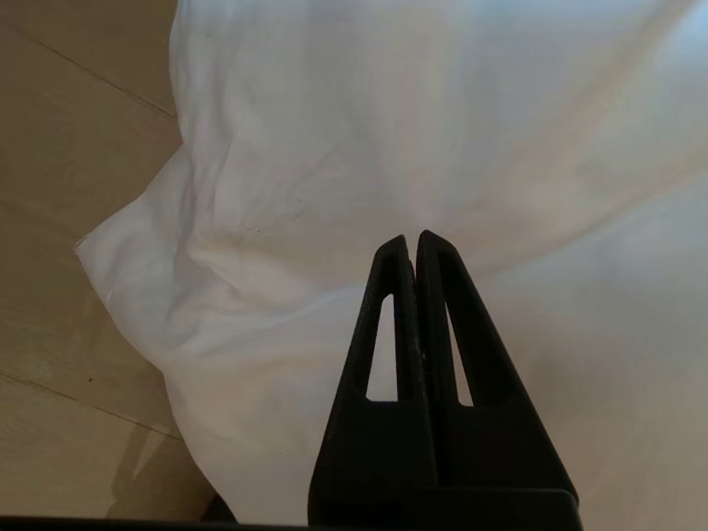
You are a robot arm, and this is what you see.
(1) Give me the depth of the surface at 176,508.
a) 75 cm b) 137 cm
Solution: a
(2) Does the surface at 13,306 lie beyond 52 cm of the camera?
a) No b) Yes
Solution: b
(3) What's the camera's distance to the surface at 13,486?
a) 44 cm b) 110 cm c) 70 cm d) 176 cm
Solution: c
(4) What's the camera depth reading for the surface at 34,158?
a) 63 cm b) 33 cm
Solution: a
(5) From where this photo was taken, how far away is the surface at 30,16?
a) 40 cm b) 61 cm
Solution: b
